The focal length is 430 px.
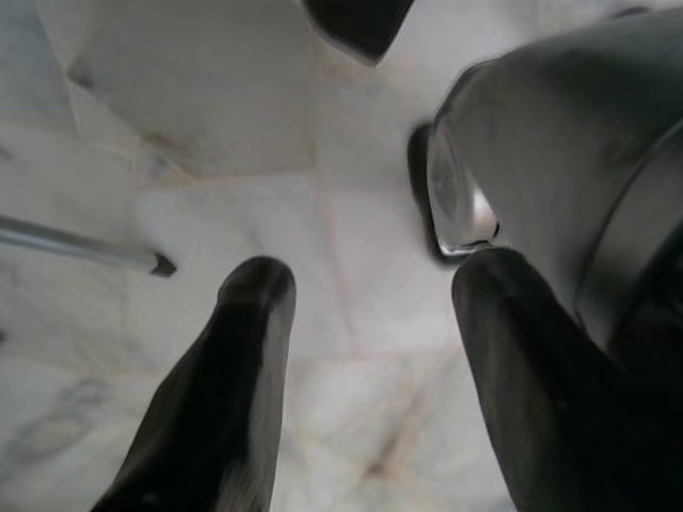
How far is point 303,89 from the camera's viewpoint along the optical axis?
20.89 inches

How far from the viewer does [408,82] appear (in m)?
0.521

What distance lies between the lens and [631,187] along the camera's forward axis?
8.7 cm

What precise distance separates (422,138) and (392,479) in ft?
1.847

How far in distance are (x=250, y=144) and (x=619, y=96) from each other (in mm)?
509

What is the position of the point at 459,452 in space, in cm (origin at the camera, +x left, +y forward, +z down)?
(-19.3, 70.4, 32.1)

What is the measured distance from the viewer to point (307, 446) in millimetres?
712

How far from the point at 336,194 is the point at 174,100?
240mm

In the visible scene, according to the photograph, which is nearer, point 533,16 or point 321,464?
point 533,16

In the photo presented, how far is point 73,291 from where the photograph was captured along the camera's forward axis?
64.1 centimetres

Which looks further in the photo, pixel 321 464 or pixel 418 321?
pixel 321 464

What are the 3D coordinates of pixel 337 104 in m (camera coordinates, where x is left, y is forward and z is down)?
(0.005, 0.534, -0.192)

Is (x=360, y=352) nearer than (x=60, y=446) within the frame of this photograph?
Yes

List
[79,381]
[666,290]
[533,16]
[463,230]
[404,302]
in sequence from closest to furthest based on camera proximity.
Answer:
[666,290], [463,230], [533,16], [404,302], [79,381]

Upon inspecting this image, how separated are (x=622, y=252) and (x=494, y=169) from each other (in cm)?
6.7

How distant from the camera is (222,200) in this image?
0.583 meters

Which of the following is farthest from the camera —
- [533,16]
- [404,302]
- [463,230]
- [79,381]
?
[79,381]

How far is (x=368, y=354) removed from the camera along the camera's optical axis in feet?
2.124

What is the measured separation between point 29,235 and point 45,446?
0.539 metres

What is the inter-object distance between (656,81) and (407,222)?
49.1cm

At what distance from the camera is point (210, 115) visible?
0.549 metres

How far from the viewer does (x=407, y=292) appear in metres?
0.612

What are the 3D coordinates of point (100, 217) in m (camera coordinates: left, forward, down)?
(0.339, 0.600, -0.058)
